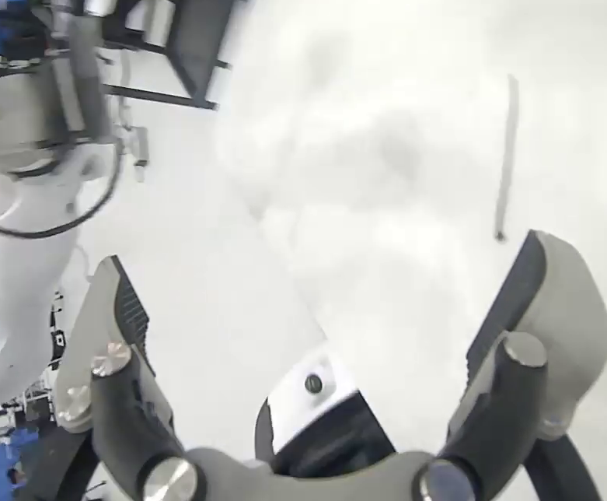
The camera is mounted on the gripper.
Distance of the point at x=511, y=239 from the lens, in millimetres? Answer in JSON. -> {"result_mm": 222}
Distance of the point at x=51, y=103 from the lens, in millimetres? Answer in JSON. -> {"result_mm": 198}
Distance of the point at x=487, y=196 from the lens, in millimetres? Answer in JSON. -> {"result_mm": 230}
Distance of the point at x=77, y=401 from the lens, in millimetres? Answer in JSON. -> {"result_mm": 82}
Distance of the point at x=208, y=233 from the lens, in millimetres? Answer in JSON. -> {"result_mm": 2006}
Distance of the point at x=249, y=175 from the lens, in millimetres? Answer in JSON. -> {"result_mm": 437}
